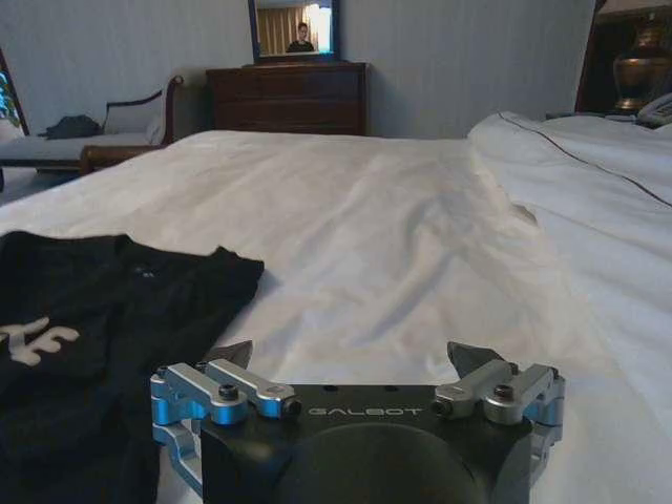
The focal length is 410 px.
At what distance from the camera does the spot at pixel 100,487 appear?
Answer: Approximately 0.263 m.
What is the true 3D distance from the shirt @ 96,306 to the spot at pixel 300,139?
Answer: Approximately 1.086 m.
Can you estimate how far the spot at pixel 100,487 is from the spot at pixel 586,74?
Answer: Approximately 3.592 m.
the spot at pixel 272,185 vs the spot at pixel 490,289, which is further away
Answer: The spot at pixel 272,185.
